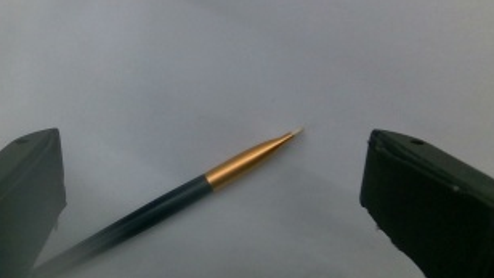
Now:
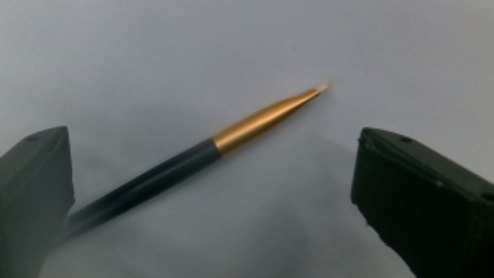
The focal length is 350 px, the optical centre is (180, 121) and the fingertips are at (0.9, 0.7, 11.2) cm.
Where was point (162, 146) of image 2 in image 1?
[149, 187]
